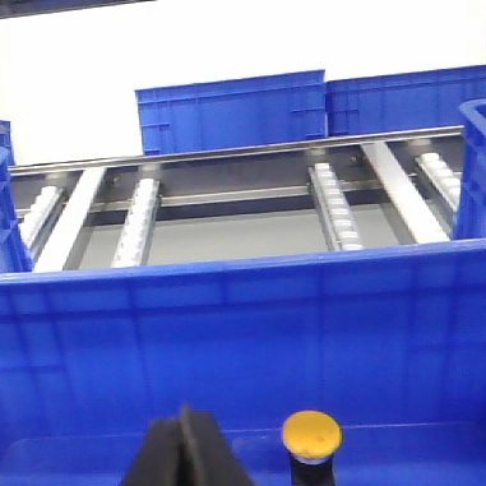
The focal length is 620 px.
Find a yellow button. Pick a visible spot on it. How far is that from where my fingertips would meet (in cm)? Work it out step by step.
Where the fingertips would meet: pixel (182, 462), depth: about 11.7 cm
Yellow button: pixel (310, 433), depth: about 41.2 cm
Ahead = object depth - fingertip depth = 41.2 - 11.7 = 29.5 cm
Right of the fingertips: about 8.6 cm
Down from the fingertips: about 6.1 cm
Straight-line distance = sqrt(ahead^2 + right^2 + down^2) = sqrt(29.5^2 + 8.6^2 + 6.1^2) = 31.3 cm
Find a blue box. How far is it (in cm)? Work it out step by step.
Location: (277, 107)
Edge pixels: (140, 123), (324, 103)
Size in pixels = sqrt((324 - 140)^2 + (123 - 103)^2) = 185 px
Actual size: about 40.2 cm
Distance from the camera = focal length * actual size / size in pixels = 620 * 40.2 / 185 = 134.7 cm
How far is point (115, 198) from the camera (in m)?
1.105
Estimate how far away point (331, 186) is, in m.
0.993
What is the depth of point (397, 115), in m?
1.621
